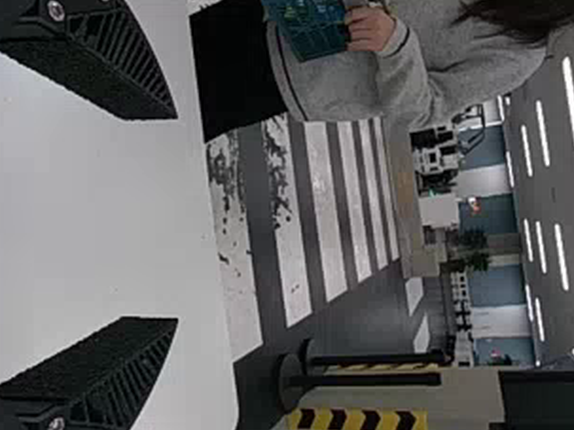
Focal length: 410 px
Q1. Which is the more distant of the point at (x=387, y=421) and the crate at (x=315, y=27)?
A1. the point at (x=387, y=421)

